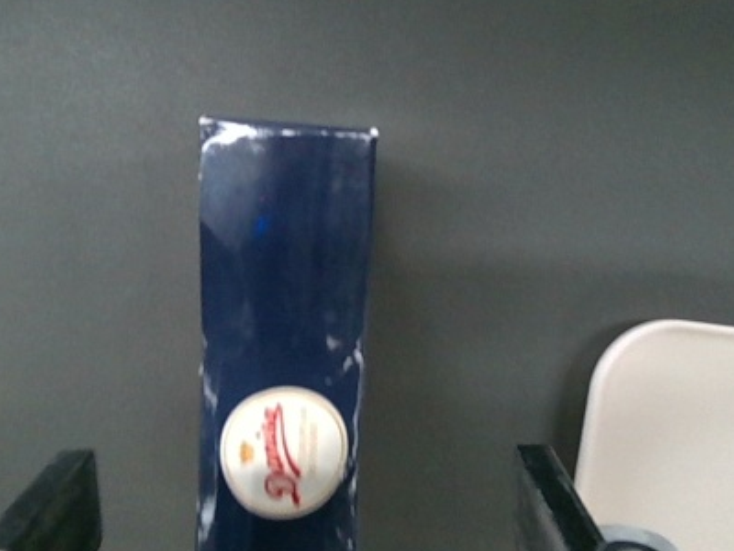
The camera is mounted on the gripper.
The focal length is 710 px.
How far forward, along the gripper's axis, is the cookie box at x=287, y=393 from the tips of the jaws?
1.5 cm
